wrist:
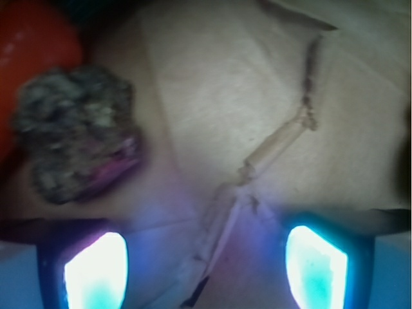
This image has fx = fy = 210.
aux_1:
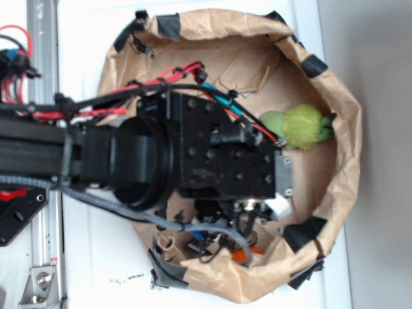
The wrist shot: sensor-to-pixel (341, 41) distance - 3.0 inches
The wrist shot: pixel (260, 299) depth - 2.8 inches
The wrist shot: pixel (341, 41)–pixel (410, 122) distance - 1.6 inches
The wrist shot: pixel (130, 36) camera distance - 3.3 inches
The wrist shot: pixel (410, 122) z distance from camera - 2.8 inches
